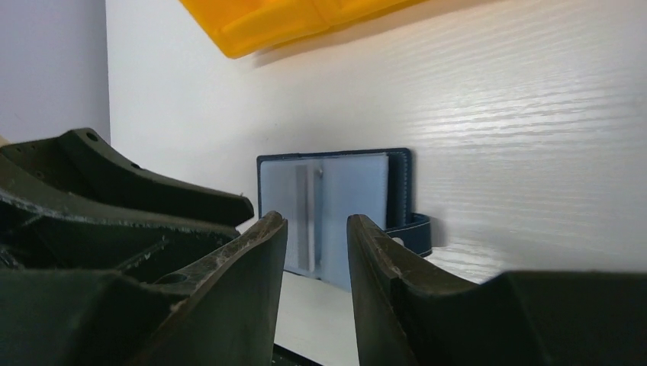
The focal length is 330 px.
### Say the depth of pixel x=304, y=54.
About 27.8cm

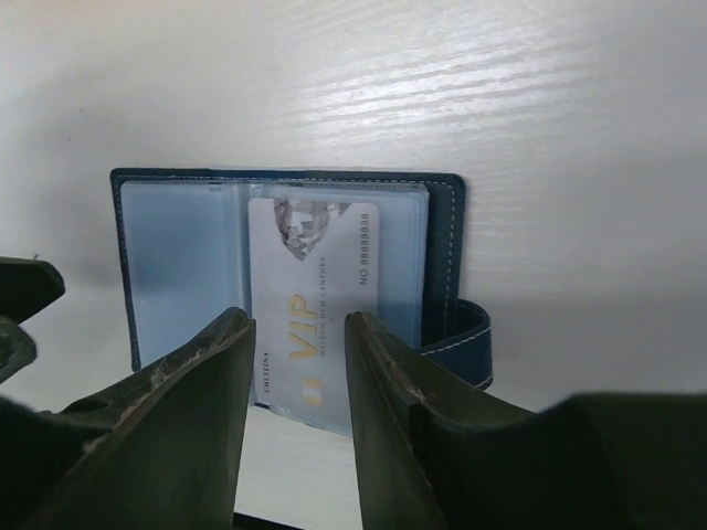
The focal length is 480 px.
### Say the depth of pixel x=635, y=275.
About 15.1cm

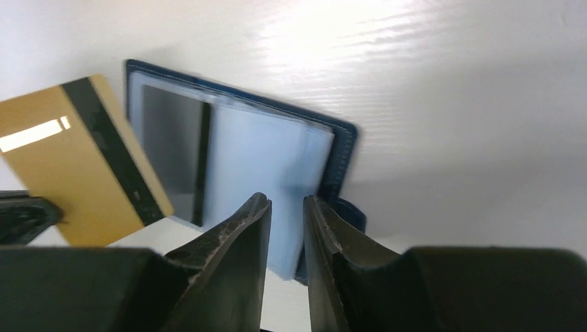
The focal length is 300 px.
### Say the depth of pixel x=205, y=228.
About 20.3cm

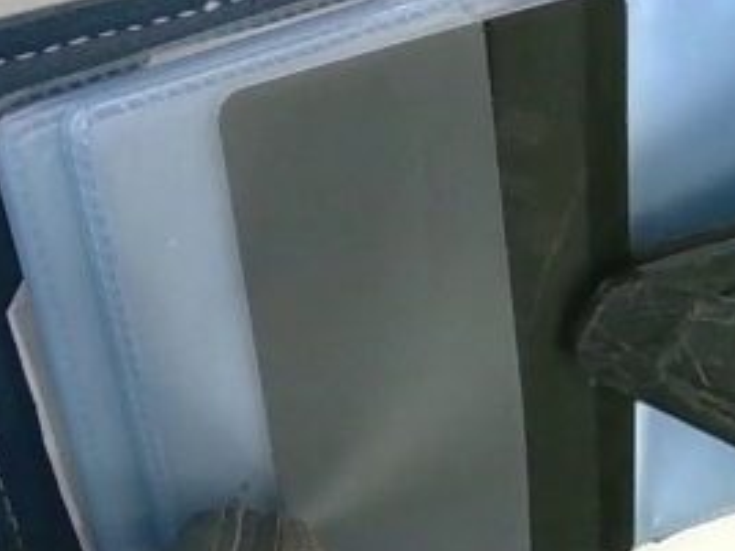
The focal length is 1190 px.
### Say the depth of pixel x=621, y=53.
About 14.9cm

